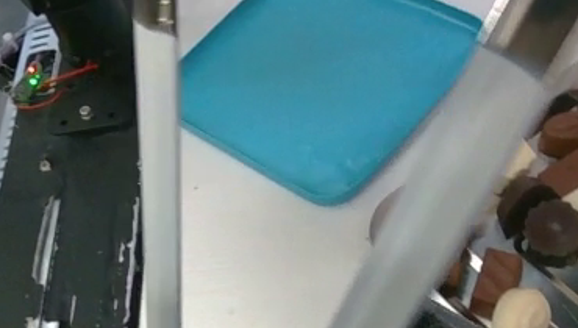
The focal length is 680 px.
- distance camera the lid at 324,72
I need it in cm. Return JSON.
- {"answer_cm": 51.0}
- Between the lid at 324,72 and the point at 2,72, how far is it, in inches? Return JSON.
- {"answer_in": 11.1}
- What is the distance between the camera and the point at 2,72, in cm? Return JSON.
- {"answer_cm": 56.8}
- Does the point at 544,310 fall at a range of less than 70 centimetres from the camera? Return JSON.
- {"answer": true}
